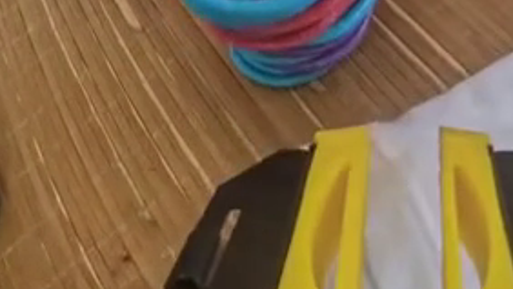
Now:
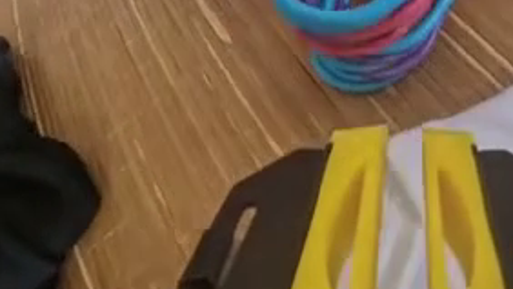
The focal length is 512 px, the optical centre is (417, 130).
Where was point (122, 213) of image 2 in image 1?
[22, 225]
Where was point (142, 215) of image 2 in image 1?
[43, 227]
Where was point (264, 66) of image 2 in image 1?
[176, 56]
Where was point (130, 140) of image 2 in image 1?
[29, 142]
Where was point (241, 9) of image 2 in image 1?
out of view
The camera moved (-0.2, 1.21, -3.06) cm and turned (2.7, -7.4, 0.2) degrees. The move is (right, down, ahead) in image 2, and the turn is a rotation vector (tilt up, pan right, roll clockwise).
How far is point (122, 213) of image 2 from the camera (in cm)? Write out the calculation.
Match in image 1: (22, 225)
Lens distortion: too large to triangulate
Estimated depth ≈ 26.0 cm
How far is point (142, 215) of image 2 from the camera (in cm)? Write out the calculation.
Match in image 1: (43, 227)
Lens distortion: too large to triangulate
Estimated depth ≈ 25.8 cm
